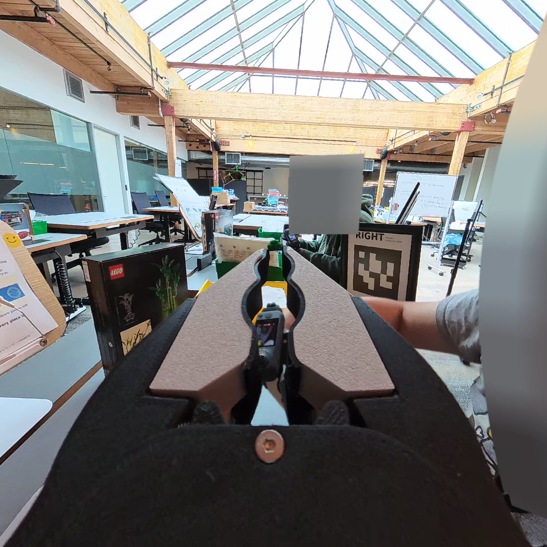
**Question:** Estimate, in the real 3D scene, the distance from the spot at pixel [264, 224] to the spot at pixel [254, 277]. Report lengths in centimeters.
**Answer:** Roughly 192.8 cm.

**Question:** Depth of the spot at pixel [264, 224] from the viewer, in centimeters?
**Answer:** It's roughly 199.4 cm from the lens.

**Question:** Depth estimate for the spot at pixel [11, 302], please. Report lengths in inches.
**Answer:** That's 15.7 in.

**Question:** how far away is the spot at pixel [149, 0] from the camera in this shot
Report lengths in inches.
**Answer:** It's roughly 176.3 in from the lens.

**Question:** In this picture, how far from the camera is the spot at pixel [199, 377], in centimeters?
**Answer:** Roughly 6.8 cm.

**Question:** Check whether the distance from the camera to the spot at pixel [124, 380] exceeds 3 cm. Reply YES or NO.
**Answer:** YES.

